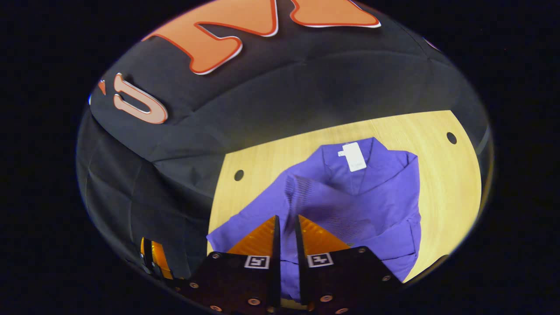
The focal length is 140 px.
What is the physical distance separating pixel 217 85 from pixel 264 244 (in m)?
0.321

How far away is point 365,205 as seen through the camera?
0.934ft

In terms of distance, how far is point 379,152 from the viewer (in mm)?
332

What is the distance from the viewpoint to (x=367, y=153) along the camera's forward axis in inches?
13.90

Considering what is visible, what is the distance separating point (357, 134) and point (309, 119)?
168 millimetres

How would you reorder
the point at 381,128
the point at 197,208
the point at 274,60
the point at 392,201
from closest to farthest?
the point at 274,60
the point at 392,201
the point at 381,128
the point at 197,208

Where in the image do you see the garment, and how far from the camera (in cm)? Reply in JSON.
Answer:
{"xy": [385, 209], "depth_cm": 25.2}

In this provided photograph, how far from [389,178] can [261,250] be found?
0.368 metres

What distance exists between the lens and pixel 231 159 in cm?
63.2

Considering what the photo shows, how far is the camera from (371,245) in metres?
0.215

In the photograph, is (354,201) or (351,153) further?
(351,153)

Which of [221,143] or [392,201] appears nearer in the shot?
[392,201]

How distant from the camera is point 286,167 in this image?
18.54 inches

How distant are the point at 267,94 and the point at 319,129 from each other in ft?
0.835

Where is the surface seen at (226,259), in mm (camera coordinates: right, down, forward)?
(-33, 67, 59)

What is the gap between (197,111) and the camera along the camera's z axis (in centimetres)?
31.7

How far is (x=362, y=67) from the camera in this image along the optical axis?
0.184 meters

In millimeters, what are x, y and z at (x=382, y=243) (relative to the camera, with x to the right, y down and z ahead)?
(235, 217, 205)
